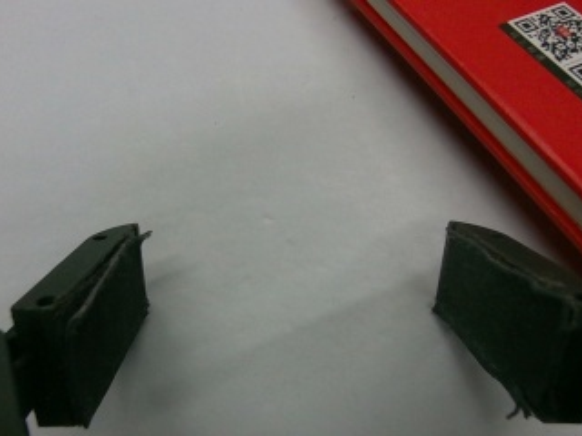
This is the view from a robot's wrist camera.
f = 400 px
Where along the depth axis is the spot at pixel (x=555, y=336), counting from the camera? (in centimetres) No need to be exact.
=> 6 cm
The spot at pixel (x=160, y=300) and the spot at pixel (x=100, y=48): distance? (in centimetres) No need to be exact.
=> 10 cm
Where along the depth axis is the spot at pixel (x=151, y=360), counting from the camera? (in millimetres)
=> 95 mm
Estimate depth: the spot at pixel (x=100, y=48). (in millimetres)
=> 141 mm
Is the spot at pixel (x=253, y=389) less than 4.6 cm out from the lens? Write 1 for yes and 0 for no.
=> 0
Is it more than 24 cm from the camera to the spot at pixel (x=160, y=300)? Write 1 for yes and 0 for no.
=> 0
